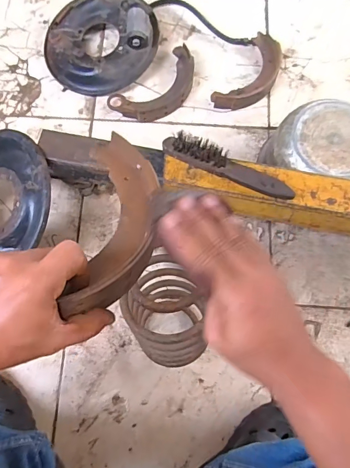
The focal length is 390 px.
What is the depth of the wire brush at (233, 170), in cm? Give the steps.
Edge pixels: (162, 141), (294, 193)
True size across the view: about 23.9 cm
Size in the image = sqrt((294 - 162)^2 + (193 - 141)^2) = 142 px
Depth = focal length * true size / size in the image = 390 * 23.9 / 142 = 65.6 cm
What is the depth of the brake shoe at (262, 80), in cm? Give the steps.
Edge pixels: (270, 36), (217, 108)
True size across the view: about 21.0 cm
Size in the image = sqrt((270 - 217)^2 + (108 - 36)^2) = 89 px
Depth = focal length * true size / size in the image = 390 * 21.0 / 89 = 92.0 cm
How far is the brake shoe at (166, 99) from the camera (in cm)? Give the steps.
Edge pixels: (110, 109), (189, 50)
True size across the view: about 23.0 cm
Size in the image = sqrt((189 - 110)^2 + (109 - 50)^2) = 99 px
Depth = focal length * true size / size in the image = 390 * 23.0 / 99 = 90.6 cm
